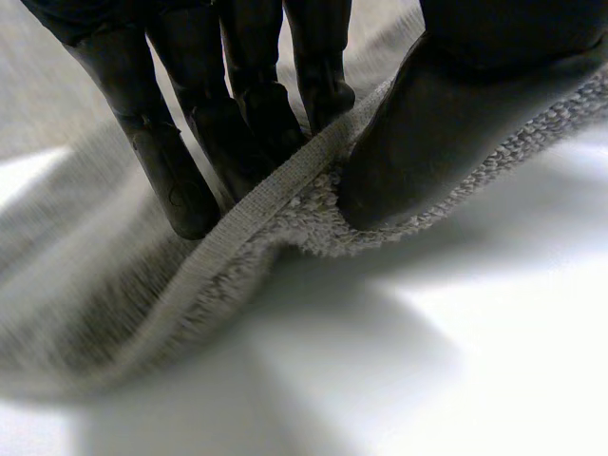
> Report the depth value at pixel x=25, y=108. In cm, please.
Somewhere near 46.9 cm.
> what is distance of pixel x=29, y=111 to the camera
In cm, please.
Somewhere near 47.3 cm.
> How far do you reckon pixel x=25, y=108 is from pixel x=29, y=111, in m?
I get 0.005 m.
